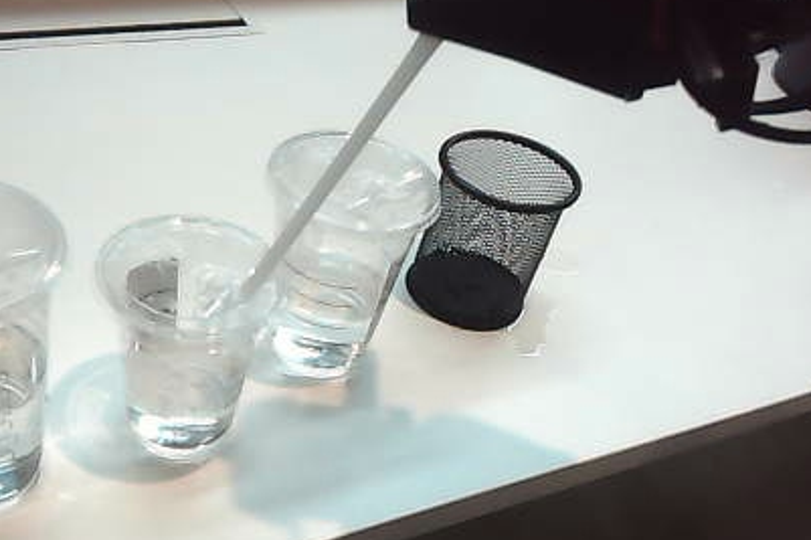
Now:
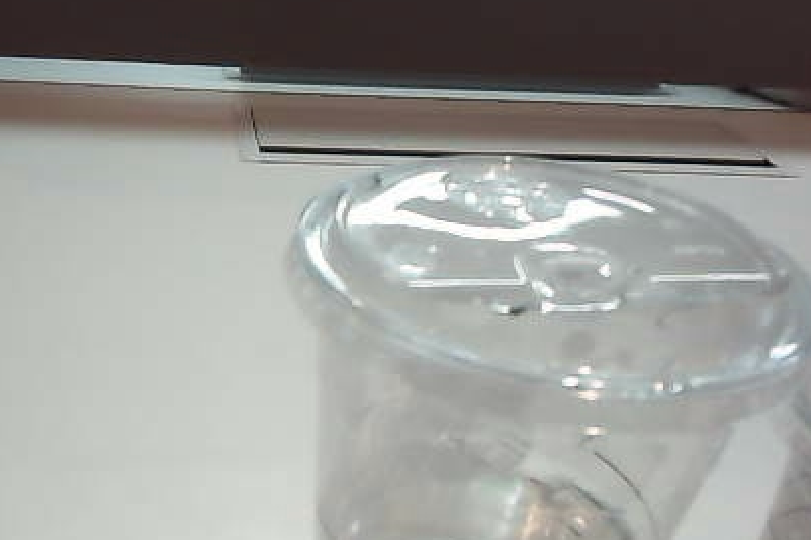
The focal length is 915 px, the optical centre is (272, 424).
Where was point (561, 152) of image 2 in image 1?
[83, 26]
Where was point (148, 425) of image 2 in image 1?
out of view
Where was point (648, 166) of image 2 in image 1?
[150, 35]
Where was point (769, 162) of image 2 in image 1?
[243, 21]
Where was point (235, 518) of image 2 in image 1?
out of view
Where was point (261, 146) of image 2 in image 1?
out of view
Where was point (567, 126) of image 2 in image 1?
out of view
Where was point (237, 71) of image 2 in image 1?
out of view
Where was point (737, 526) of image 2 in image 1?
hidden
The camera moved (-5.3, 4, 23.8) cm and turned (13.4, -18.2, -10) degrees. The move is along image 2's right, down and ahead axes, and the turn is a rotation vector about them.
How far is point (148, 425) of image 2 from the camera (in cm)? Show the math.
Match in image 1: out of view, so can't triangulate
Estimated depth ~ 36.7 cm
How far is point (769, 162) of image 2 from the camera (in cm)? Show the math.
Match in image 1: (243, 21)
Lens distortion: small
Without the rotation = (243, 21) rotated by (-13.4, 18.2, 10) degrees = (584, 270)
Disparity in x = 584 - 769 = -185 px
Pixels from centre = 584 - 272 = 312 px
Depth = (focal length * move right - pixels from centre * move ahead) / disparity = (915 * (-5.3) - 312 * 23.8) / (-185) = (-4849.5 - 7425.6) / (-185) = -12275.1 / (-185) = 66.4 cm
